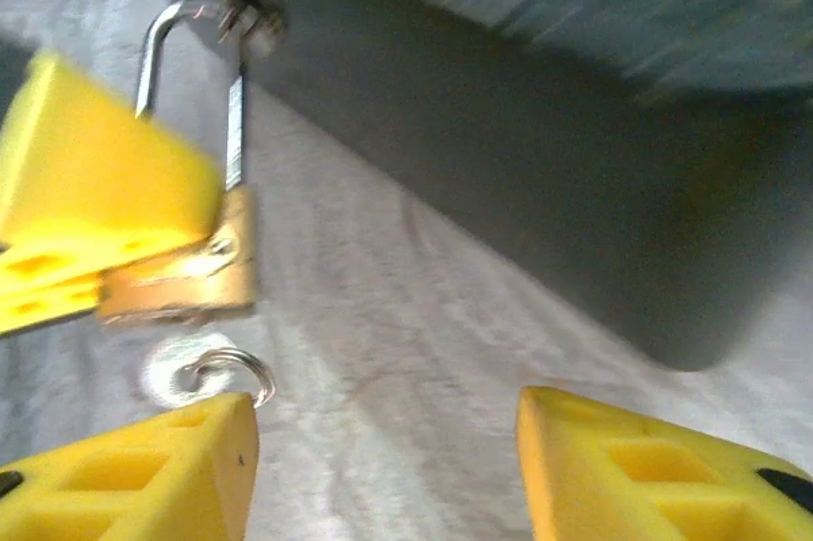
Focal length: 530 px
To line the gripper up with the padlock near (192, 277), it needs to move four centimetres left.
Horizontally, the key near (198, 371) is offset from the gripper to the left.
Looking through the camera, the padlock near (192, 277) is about ten centimetres away.
